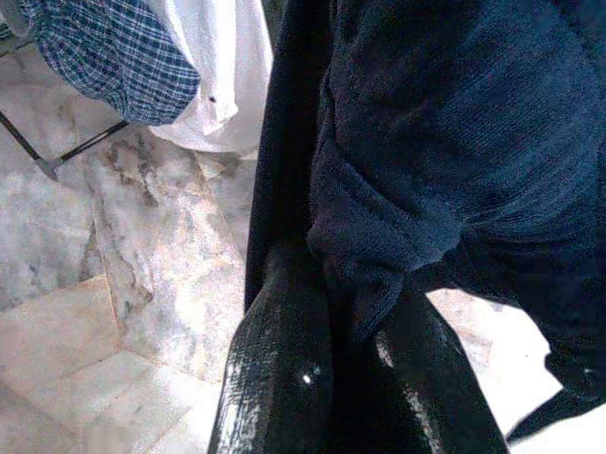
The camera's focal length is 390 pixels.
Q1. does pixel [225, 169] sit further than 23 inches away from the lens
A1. Yep

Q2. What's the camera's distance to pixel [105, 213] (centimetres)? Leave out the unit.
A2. 95.6

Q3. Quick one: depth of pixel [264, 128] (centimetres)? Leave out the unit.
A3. 10.0

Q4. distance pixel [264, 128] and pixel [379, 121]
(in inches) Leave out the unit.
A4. 1.7

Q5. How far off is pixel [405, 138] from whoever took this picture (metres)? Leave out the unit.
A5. 0.061

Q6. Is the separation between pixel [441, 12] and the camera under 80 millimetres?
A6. Yep

